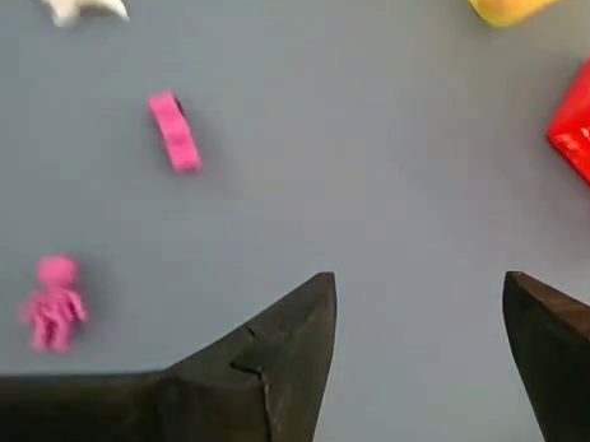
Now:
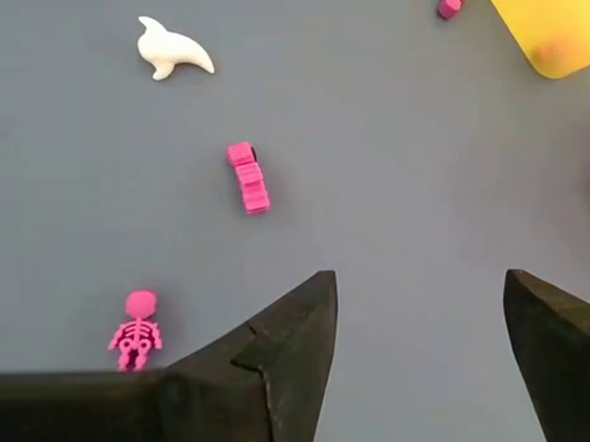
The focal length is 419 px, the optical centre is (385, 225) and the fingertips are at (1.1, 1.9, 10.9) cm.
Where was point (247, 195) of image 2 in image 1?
[174, 152]
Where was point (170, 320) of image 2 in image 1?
[92, 289]
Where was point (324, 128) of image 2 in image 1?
[256, 78]
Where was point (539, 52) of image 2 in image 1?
out of view
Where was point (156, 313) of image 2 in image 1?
[75, 282]
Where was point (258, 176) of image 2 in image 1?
[184, 131]
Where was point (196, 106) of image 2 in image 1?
[109, 54]
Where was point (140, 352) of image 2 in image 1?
[60, 323]
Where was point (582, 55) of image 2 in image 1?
[529, 1]
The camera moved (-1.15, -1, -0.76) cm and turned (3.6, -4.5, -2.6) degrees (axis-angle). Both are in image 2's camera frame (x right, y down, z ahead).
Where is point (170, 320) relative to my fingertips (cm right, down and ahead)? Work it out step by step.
In image 1: (92, 289)
Lens distortion: small
With the camera's turn undone = (92, 289) rotated by (-3.6, 4.5, 2.6) degrees = (133, 300)
Disparity in x = 133 - 170 = -37 px
Pixels from centre = 133 - 385 = -252 px
Depth = (focal length * move right - pixels from centre * move ahead) / disparity = (419 * (-1.15) - (-252) * (-0.76)) / (-37) = (-481.85 - 191.52) / (-37) = -673.37 / (-37) = 18.2 cm
Right of the camera = (x - centre x) * depth / focal length = (170 - 385) * 18.2 / 419 = -9.3 cm
Down from the camera = (y - centre y) * depth / focal length = (320 - 225) * 18.2 / 419 = 4.1 cm
From the fingertips = (right, down, depth) - fingertips = (-9.3, 4.1, 18.2) - (1.1, 1.9, 10.9) = (-10.4, 2.2, 7.3) cm
Between the fingers? no
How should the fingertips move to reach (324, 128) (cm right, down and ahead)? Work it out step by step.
In image 1: (256, 78)
Lens distortion: small
With the camera's turn undone = (256, 78) rotated by (-3.6, 4.5, 2.6) degrees = (299, 105)
Disparity in x = 299 - 324 = -25 px
Pixels from centre = 299 - 385 = -86 px
Depth = (focal length * move right - pixels from centre * move ahead) / disparity = (419 * (-1.15) - (-86) * (-0.76)) / (-25) = (-481.85 - 65.36) / (-25) = -547.21 / (-25) = 21.9 cm
Right of the camera = (x - centre x) * depth / focal length = (324 - 385) * 21.9 / 419 = -3.2 cm
Down from the camera = (y - centre y) * depth / focal length = (128 - 225) * 21.9 / 419 = -5.1 cm
From the fingertips = (right, down, depth) - fingertips = (-3.2, -5.1, 21.9) - (1.1, 1.9, 10.9) = (-4.3, -7.0, 11.0) cm
Between the fingers? no
